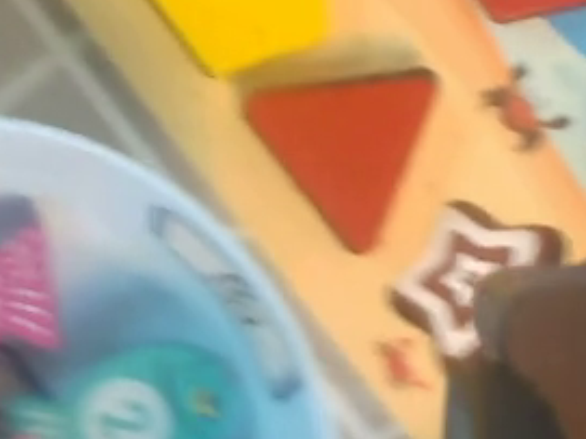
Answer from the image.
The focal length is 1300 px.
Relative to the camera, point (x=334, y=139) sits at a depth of 9.5 in.
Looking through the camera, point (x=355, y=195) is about 9.6 in away.
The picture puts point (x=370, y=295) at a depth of 9.7 in.
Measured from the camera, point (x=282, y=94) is 9.4 in away.
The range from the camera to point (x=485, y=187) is 9.8 in.
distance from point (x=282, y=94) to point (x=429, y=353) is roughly 2.2 in
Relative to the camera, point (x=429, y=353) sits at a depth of 9.8 in.
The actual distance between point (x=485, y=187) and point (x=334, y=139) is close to 1.2 in.
